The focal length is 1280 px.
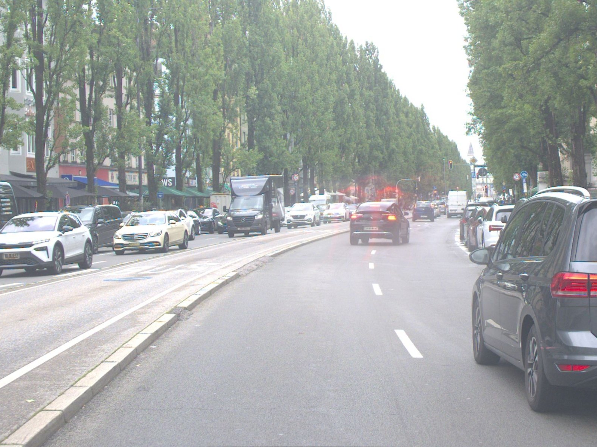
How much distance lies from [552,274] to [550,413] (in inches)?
38.0

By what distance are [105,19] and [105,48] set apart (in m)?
7.82

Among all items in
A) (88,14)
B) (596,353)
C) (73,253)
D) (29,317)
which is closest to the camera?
(596,353)

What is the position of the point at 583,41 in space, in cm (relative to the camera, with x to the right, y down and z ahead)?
(932, -592, 4181)

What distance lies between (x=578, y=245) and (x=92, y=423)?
3.55 meters

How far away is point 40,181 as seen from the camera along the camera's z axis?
250 feet

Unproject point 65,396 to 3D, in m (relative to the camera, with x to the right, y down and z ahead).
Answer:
(-1.76, 1.29, 9.61)

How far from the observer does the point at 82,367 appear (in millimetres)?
11296

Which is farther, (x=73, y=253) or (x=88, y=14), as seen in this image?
(x=88, y=14)

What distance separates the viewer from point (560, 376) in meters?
8.83

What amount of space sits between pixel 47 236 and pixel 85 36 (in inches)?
1661

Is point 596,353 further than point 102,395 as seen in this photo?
No

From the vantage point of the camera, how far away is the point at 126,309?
58.4 ft

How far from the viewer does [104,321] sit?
1577cm

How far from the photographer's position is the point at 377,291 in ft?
73.1

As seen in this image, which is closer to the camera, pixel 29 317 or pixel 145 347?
pixel 145 347

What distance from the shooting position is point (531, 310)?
844cm

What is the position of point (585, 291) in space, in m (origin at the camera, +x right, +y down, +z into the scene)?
(1.87, 0.44, 8.33)

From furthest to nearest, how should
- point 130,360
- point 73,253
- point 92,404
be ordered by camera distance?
point 73,253, point 130,360, point 92,404

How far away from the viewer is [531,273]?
28.0 ft

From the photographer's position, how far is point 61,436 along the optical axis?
26.9 ft

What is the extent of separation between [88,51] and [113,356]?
54.8 m

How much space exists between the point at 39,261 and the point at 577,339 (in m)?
25.7
